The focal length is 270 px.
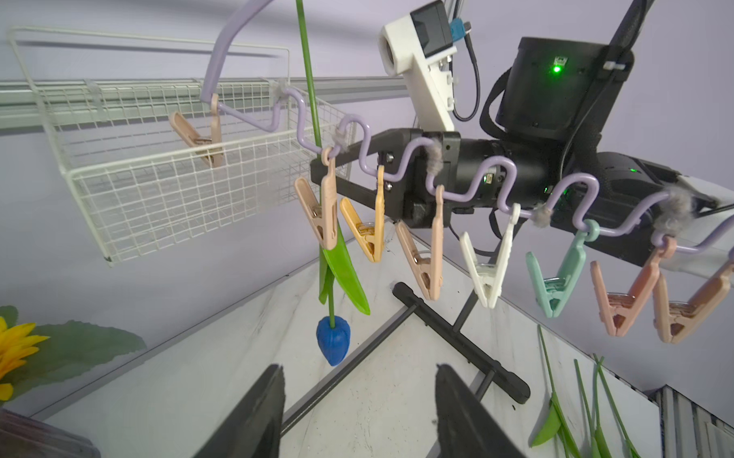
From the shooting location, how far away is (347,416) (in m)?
0.444

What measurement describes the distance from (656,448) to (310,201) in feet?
2.401

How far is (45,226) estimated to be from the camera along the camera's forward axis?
304 millimetres

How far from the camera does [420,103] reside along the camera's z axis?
0.218 m

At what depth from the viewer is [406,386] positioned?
1.631 ft

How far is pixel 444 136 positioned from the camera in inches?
7.20

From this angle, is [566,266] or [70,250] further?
[70,250]

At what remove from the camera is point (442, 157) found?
0.613 ft

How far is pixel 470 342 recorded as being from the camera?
0.563 metres

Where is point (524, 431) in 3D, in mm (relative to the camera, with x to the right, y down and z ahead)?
(269, 326, 475)

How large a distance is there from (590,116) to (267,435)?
254 mm

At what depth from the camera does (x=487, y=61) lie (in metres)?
0.611

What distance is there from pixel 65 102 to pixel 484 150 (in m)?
0.376

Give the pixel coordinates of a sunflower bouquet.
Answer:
(2, 356)

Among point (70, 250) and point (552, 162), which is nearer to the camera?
point (552, 162)

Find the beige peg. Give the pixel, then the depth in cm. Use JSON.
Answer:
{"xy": [324, 208], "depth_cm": 21.3}

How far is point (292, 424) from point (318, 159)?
1.291 feet

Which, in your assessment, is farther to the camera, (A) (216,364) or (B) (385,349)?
(B) (385,349)

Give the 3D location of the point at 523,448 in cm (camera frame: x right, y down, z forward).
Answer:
(25.6, 33.9, 45.6)
